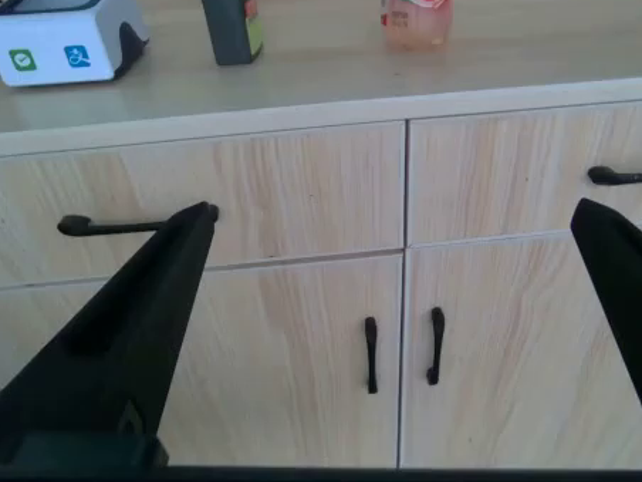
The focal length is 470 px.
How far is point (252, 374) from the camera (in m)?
0.55
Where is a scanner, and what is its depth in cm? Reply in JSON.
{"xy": [58, 27], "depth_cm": 37.6}
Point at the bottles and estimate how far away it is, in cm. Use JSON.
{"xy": [229, 19], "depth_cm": 39.8}
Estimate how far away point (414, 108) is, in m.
0.35
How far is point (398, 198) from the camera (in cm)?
40.0
